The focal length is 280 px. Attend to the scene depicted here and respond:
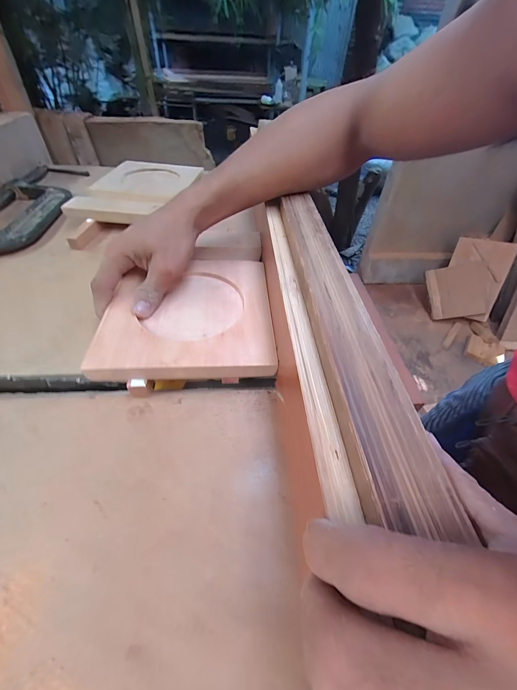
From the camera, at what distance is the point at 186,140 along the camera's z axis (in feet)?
3.99

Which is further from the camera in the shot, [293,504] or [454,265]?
[454,265]

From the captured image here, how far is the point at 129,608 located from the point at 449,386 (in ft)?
5.31

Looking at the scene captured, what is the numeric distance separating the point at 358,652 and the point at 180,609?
0.463 ft

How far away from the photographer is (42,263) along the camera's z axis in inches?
15.77

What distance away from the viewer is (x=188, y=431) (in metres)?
0.24

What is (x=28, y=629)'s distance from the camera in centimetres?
16.0

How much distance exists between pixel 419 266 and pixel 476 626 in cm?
217.3

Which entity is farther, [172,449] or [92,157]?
[92,157]

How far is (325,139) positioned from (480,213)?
196.9 cm

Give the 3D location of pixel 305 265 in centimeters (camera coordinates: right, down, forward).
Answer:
(3.9, -6.7, 23.5)

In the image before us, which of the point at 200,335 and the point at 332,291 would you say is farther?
the point at 200,335

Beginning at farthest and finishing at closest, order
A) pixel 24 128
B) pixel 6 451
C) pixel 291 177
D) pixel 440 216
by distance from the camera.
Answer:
1. pixel 440 216
2. pixel 24 128
3. pixel 291 177
4. pixel 6 451

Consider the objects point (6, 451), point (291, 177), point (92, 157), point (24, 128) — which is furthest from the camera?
point (92, 157)

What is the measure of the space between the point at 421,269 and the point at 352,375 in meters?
2.13

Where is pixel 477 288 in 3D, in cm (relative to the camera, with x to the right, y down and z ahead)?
(124.8, -32.1, 159.1)

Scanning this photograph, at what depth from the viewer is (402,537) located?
0.09 metres

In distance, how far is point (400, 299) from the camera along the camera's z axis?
1.91 metres

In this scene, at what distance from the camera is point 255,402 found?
0.27m

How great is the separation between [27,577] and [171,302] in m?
0.24

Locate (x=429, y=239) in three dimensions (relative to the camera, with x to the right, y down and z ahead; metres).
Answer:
(1.093, -0.674, 1.784)

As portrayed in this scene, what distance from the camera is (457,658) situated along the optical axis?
7.0cm

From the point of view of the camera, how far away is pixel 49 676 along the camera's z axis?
0.15 meters
